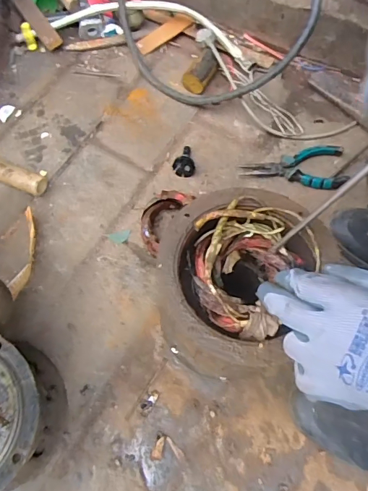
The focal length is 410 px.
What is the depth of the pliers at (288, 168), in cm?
62.3
